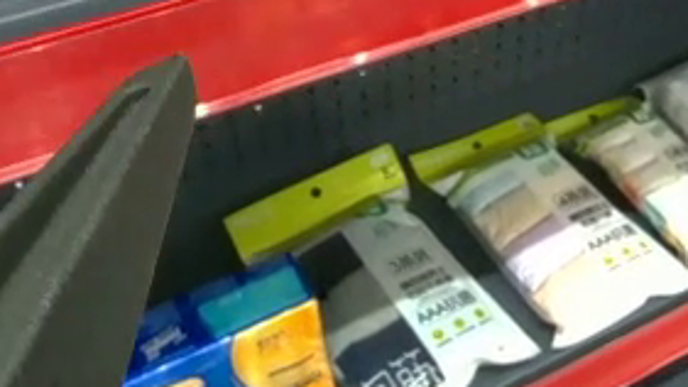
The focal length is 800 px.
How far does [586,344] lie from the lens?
625 millimetres

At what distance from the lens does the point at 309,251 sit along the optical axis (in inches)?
27.01

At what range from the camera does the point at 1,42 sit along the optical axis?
0.26 metres

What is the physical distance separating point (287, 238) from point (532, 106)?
0.29 metres

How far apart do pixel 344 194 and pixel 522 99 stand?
0.22 metres

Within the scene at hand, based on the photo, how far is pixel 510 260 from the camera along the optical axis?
0.67m

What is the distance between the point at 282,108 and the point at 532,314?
27.3 cm

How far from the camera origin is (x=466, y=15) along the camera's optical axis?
0.30 metres

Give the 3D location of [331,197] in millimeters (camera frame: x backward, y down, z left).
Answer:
(-730, 4, 7)

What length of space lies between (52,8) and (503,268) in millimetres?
493

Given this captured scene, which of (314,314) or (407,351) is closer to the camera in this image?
(314,314)

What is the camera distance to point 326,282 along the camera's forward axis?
0.66 metres

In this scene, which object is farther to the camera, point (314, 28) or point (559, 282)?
point (559, 282)

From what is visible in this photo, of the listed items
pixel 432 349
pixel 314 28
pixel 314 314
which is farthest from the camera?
pixel 432 349

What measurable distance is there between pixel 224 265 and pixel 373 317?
19.1 cm

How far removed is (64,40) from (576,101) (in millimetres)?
670

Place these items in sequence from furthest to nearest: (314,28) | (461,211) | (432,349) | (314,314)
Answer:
(461,211), (432,349), (314,314), (314,28)

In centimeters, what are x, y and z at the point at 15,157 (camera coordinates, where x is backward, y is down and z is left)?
(-26.9, -1.2, 10.3)

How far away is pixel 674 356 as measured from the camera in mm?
663

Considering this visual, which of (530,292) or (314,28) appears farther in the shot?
(530,292)

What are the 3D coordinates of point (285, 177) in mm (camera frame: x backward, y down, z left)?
(-746, -15, 50)

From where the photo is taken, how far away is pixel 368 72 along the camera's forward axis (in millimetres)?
707

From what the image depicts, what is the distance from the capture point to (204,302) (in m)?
0.53
